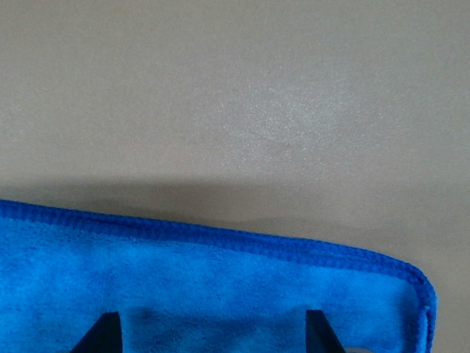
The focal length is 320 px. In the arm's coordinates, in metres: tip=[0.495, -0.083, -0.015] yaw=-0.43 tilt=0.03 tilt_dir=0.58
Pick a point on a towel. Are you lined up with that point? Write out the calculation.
Towel: at (216, 291)
Where the gripper would land: (213, 318)
Gap right in the picture ≈ 0.002 m
Gap up in the picture ≈ 0.019 m
Picture right, in the arm's axes = (cos(yaw), sin(yaw)) = (cos(-0.43), sin(-0.43)) = (0.909, -0.417)
Picture up, in the arm's axes = (-sin(yaw), cos(yaw)) = (0.417, 0.909)
Move = gap right · picture right + gap up · picture up = 0.002 · (0.909, -0.417) + 0.019 · (0.417, 0.909) = (0.010, 0.016) m
New position = tip + move = (0.495, -0.083) + (0.010, 0.016) = (0.505, -0.067) m
Length of the move = √(0.010² + 0.016²) = 0.019 m
Lined up (within 0.02 m)? 0.019 < 0.02, so yes
